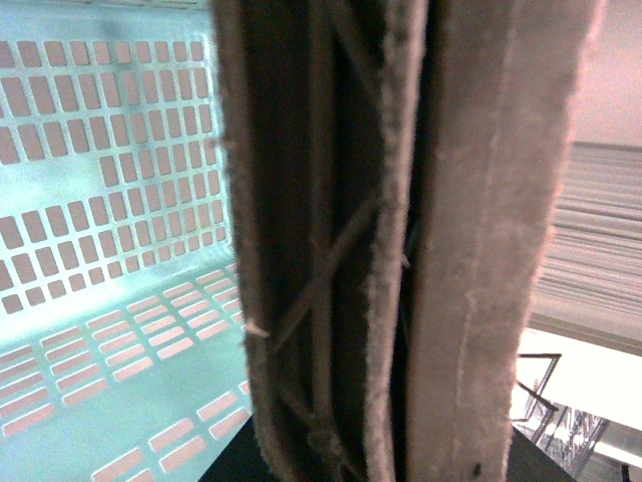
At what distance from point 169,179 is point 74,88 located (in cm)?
8.5

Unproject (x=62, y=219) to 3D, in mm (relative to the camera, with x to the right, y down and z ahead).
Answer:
(-178, -19, 274)

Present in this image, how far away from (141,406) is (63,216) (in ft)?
0.461

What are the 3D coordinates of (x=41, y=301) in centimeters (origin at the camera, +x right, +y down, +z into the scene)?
(-19.7, 3.9, 28.0)

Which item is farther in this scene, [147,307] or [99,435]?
[147,307]

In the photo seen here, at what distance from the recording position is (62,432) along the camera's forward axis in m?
0.223

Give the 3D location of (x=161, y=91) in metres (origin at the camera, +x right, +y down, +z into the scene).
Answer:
(-0.115, -0.112, 0.287)

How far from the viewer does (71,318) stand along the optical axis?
11.59 inches

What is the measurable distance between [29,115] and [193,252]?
151mm

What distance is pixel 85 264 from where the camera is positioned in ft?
0.965

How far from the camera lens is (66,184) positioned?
0.268 metres

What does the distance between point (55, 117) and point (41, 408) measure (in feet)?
0.584

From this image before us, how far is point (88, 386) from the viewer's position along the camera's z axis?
24.9cm

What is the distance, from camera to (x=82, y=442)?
0.219 metres

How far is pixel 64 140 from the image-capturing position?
25.8 cm

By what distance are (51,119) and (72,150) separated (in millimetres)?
21

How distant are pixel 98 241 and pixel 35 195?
5.2cm

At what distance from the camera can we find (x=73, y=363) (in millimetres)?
264

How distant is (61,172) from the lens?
0.264 m

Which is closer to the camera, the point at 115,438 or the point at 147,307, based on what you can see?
the point at 115,438
